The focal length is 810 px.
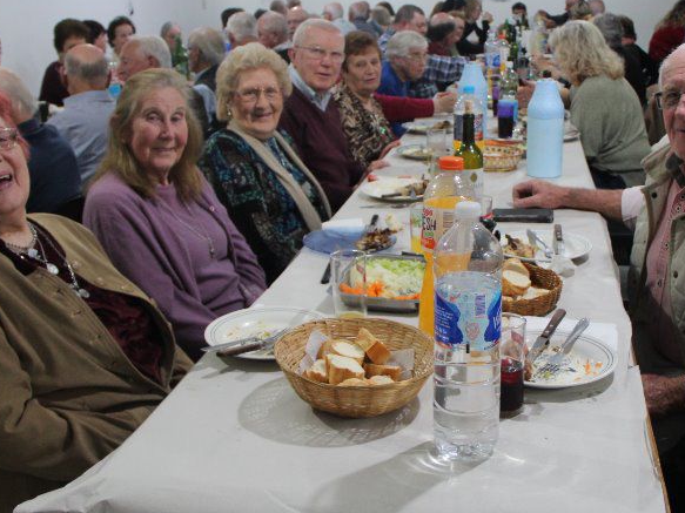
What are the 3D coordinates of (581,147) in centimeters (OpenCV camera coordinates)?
(106, -49, 357)

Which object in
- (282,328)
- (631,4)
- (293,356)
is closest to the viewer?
(293,356)

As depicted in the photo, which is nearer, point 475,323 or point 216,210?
point 475,323

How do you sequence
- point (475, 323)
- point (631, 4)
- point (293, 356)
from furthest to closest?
point (631, 4) → point (293, 356) → point (475, 323)

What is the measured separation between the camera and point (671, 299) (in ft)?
6.17

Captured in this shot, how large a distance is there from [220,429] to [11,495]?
1.55ft

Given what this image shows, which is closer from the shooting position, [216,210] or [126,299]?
[126,299]

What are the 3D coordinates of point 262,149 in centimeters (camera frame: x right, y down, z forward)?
(-27, -36, 276)

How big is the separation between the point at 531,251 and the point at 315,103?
180 cm

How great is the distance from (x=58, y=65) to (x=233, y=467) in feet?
19.5

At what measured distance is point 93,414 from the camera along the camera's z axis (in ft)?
5.12

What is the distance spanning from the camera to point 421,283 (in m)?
1.75

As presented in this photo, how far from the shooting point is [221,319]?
1660 mm

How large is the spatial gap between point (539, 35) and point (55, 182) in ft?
17.7

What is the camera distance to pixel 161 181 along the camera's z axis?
2.24 meters

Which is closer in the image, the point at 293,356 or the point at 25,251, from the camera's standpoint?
the point at 293,356

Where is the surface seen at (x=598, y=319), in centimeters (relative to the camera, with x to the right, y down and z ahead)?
(52, 13, 161)

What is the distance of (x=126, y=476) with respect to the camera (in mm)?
1145

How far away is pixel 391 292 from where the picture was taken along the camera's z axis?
1714mm

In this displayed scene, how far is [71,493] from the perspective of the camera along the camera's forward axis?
3.70 ft

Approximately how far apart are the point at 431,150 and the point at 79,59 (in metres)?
1.83

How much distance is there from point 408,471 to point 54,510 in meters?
0.49

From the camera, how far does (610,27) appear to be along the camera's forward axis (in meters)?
6.70
